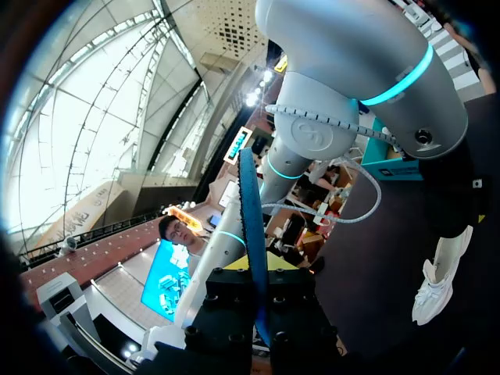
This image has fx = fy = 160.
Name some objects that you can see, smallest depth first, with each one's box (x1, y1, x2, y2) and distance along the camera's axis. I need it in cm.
- teal box: [362, 119, 423, 180]; 62.6 cm
- blue display screen: [141, 240, 191, 322]; 127.0 cm
- cardboard box: [299, 232, 324, 262]; 188.0 cm
- cardboard box: [329, 196, 344, 212]; 190.8 cm
- illuminated sign: [274, 55, 288, 73]; 466.6 cm
- illuminated sign: [167, 206, 203, 232]; 470.7 cm
- illuminated sign: [223, 127, 252, 165]; 707.0 cm

